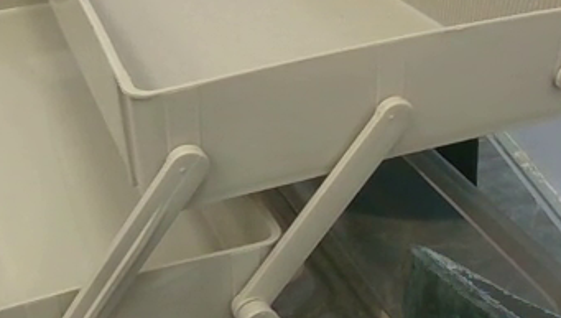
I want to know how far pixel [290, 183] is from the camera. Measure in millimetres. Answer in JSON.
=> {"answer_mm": 249}
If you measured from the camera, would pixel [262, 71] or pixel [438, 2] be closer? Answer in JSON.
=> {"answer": "pixel [262, 71]"}
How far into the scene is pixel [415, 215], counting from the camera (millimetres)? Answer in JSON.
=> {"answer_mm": 514}
